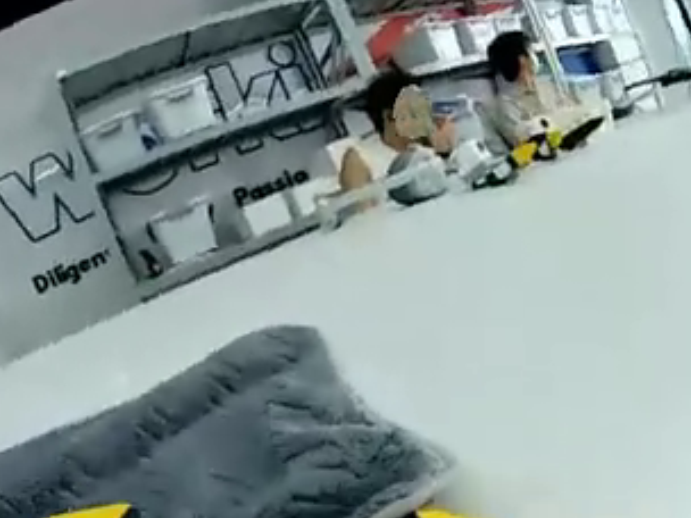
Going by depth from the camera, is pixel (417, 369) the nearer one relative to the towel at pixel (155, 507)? No
